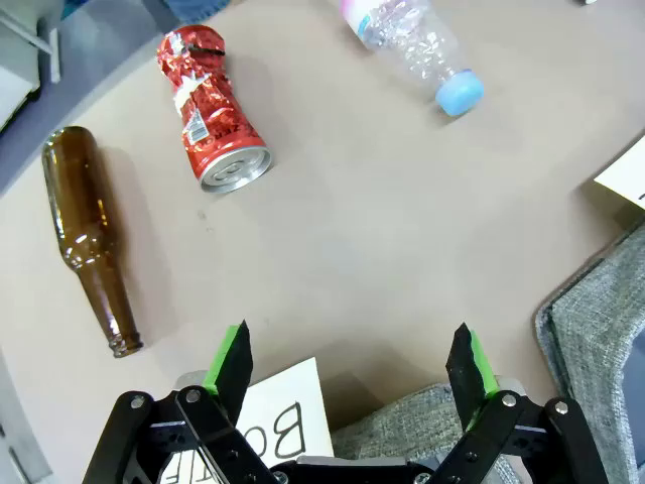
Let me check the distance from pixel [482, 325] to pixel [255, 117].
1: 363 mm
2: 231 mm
2
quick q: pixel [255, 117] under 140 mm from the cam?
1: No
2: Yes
1
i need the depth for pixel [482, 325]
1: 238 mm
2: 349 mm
1
